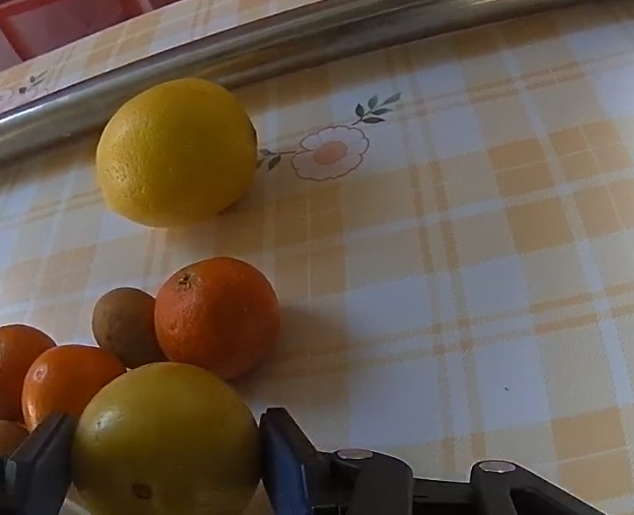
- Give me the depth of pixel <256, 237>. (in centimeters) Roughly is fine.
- 24 centimeters
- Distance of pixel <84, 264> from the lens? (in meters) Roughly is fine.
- 0.26 meters
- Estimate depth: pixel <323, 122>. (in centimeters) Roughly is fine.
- 26 centimeters
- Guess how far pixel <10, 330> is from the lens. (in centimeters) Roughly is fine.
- 21 centimeters
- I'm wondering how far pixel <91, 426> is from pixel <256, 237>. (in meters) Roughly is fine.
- 0.13 meters
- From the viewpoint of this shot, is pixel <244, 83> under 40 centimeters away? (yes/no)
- Yes
